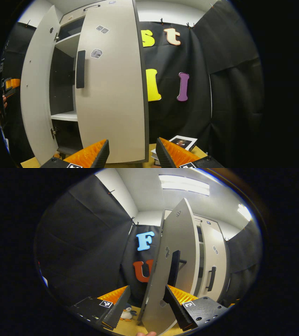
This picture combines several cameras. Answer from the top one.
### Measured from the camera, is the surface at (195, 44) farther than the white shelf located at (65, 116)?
Yep

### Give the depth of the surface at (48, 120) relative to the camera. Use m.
I'd say 0.349 meters.

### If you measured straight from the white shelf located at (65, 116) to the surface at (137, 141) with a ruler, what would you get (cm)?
They're about 41.4 centimeters apart.

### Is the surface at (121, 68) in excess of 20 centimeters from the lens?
Yep

